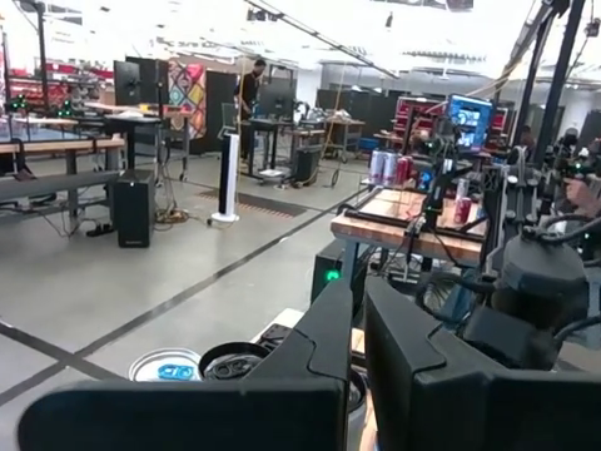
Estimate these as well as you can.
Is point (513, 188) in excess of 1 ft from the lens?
yes
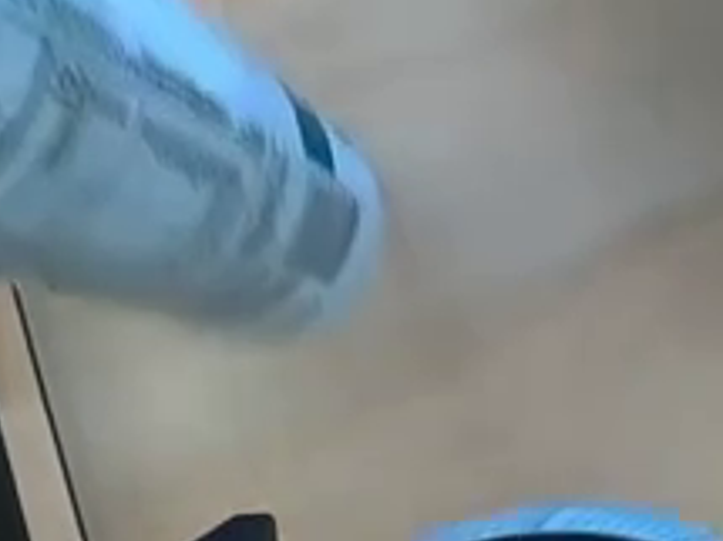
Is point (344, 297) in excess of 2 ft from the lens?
no
